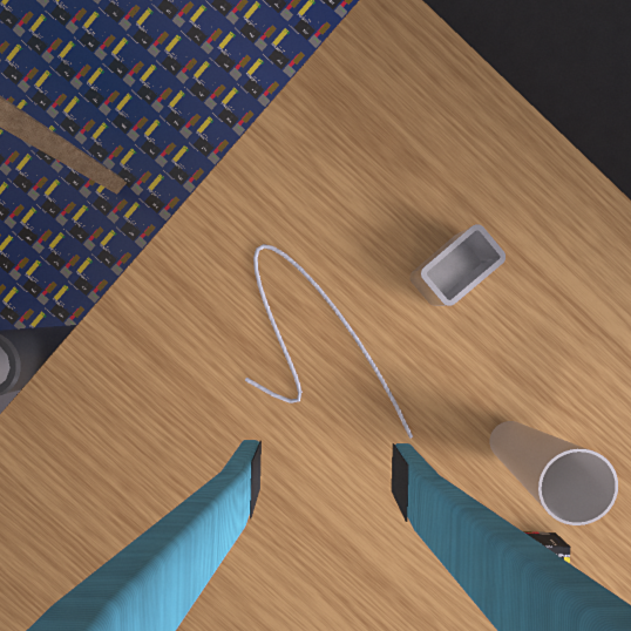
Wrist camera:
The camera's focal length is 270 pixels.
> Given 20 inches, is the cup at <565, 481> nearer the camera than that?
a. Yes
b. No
a
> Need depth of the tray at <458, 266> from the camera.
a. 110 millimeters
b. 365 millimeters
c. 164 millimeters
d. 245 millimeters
b
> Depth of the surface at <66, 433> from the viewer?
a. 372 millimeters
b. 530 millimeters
a
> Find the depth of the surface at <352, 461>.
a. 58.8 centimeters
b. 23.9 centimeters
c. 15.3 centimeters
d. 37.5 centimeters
d
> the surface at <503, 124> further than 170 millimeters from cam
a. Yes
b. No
a
